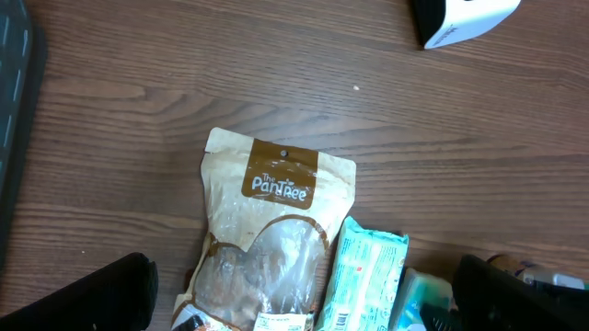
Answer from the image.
**the spot at (245, 284) further from lens than the spot at (429, 226)**
no

**the depth at the spot at (322, 52)? Report lengths in cm. A rough figure will do.**
32

**Estimate how far from the lens the spot at (330, 121) is. Report lengths in cm. A rough figure will do.**
32

**How far back from the lens is the spot at (171, 121)? Report lengths in cm. A rough figure will do.**
30

**What's the distance to the spot at (292, 252) from the camera position? Report lengths in cm. A rough figure will do.**
29

**Would you say the spot at (248, 53) sits under 60 cm away from the camera?**
yes

